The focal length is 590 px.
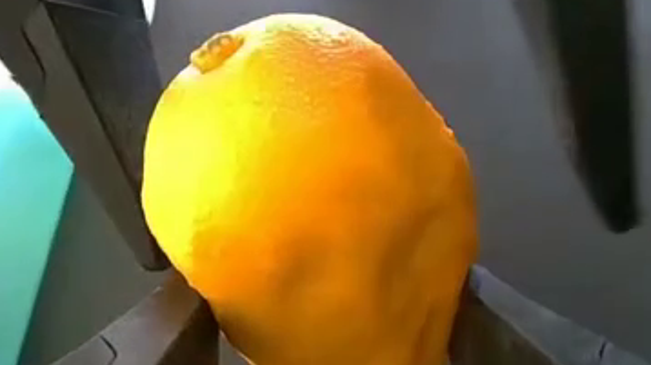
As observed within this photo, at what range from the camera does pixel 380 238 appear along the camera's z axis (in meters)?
0.08

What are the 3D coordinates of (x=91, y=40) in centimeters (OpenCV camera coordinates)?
(-4.1, -2.5, 10.0)

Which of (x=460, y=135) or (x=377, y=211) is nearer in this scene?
(x=377, y=211)

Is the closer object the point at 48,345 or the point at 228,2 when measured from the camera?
the point at 48,345

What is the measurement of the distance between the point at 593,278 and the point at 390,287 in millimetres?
151

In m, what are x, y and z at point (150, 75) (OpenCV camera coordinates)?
(-0.034, -0.021, 0.112)

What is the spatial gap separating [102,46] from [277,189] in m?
0.05

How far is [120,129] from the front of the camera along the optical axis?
0.10 meters

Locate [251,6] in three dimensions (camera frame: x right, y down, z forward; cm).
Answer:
(-4.3, -10.1, 33.7)

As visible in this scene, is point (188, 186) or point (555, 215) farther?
point (555, 215)

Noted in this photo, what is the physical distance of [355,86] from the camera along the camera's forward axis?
0.08 meters

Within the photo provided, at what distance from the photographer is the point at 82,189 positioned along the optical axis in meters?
0.31

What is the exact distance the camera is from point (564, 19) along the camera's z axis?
0.266ft

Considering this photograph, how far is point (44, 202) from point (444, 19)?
0.22 m

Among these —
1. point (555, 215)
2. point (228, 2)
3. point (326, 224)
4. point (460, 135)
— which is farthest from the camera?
point (228, 2)

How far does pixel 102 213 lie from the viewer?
296 millimetres

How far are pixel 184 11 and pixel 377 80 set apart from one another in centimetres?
29.8

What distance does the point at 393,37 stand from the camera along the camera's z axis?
29.1 cm

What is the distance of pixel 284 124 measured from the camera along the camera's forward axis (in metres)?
0.08

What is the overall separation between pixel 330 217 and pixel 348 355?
2.3 cm

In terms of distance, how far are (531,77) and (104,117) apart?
0.20 m

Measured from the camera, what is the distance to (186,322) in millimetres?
80

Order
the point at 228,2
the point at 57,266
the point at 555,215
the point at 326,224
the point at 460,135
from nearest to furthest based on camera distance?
the point at 326,224 → the point at 555,215 → the point at 460,135 → the point at 57,266 → the point at 228,2
